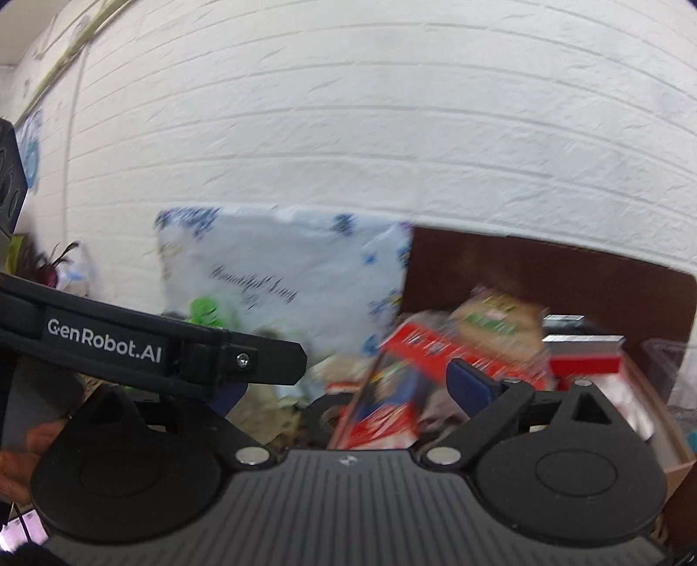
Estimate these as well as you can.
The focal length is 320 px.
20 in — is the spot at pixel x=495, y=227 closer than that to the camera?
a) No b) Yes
b
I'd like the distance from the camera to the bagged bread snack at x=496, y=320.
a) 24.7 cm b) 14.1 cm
a
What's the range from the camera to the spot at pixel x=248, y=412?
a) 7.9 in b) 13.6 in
b
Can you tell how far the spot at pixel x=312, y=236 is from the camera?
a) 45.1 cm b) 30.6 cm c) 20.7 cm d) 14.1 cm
a
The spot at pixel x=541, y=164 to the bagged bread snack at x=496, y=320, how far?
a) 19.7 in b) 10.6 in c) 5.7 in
b
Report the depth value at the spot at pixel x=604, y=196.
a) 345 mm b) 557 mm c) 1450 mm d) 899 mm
a
